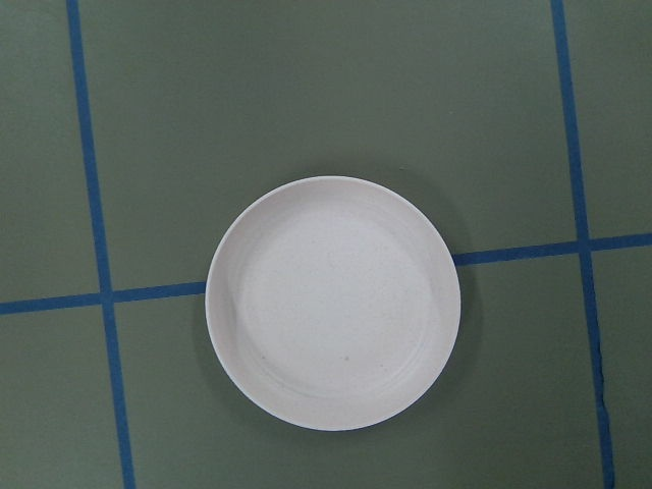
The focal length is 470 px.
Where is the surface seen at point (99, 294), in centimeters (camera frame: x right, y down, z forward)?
(-20.0, 4.3, 41.6)

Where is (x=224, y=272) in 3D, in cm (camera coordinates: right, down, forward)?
(-8.5, 2.2, 39.5)

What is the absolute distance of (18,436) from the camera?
41.7cm

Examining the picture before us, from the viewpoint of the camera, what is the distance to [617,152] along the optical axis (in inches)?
16.10

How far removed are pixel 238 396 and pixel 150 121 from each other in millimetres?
254

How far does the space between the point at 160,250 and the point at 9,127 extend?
0.566 feet

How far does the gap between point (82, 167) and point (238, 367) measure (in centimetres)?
22.3

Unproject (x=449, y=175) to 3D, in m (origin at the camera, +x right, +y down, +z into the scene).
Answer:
(0.107, -0.062, 0.411)

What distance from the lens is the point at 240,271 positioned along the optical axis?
39.7 cm

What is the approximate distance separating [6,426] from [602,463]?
1.723ft

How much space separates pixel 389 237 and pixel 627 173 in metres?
0.21

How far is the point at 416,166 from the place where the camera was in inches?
16.19

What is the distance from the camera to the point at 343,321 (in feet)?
1.34

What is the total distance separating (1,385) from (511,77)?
52.4 centimetres

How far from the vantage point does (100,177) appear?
41.6cm

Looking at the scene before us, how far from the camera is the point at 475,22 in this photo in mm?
410

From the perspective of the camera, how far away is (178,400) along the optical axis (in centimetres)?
41.6

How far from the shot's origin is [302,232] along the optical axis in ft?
1.33
